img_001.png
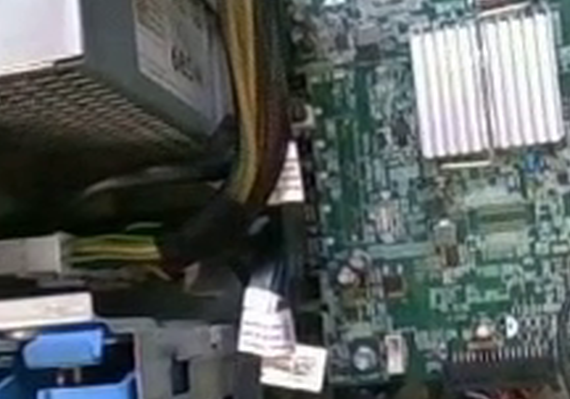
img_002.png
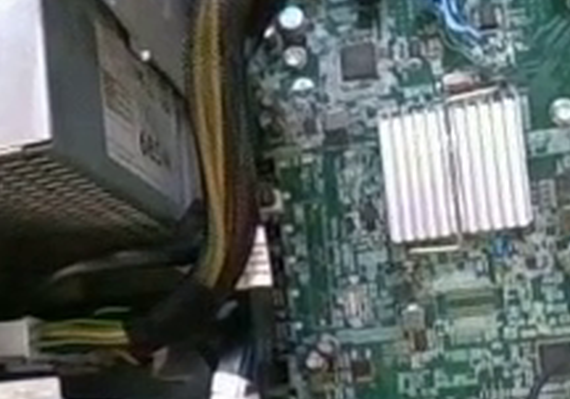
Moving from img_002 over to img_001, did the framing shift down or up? Down
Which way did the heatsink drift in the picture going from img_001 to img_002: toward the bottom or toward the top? Toward the bottom
